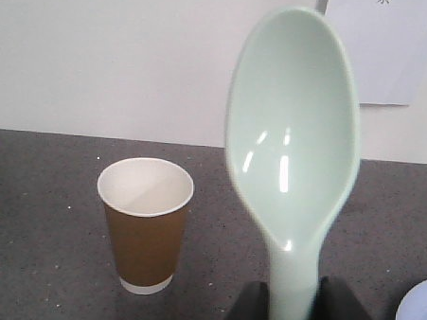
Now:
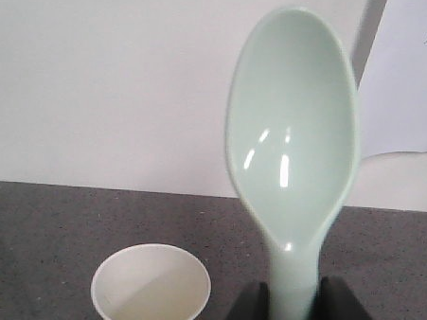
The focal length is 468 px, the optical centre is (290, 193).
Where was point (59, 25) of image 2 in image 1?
out of view
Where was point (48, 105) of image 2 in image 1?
[53, 59]
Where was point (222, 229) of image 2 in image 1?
[207, 171]
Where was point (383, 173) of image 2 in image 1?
hidden
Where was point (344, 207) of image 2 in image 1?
hidden
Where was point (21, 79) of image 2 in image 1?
[29, 35]
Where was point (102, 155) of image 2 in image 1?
[100, 106]
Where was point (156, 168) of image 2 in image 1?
[147, 118]
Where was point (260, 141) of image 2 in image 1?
moved
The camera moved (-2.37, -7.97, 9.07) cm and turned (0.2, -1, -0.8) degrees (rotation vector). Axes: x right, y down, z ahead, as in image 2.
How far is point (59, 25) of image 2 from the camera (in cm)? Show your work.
Same point in image 1: out of view, so can't triangulate
Depth ~ 49.4 cm
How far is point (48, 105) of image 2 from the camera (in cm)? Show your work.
Same point in image 1: (53, 59)
Lens distortion: small
Without the rotation = (53, 59) rotated by (-0.2, 1, 0.8) degrees = (65, 59)
Parallax in y = 59 - 105 = -46 px
Pixels from centre = 59 - 193 = -134 px
Depth = (focal length * move down - pixels from centre * move ahead) / parallax = (468 * (-7.97) - (-134) * 9.07) / (-46) = (-3729.96 - (-1215.38)) / (-46) = -2514.58 / (-46) = 54.7 cm
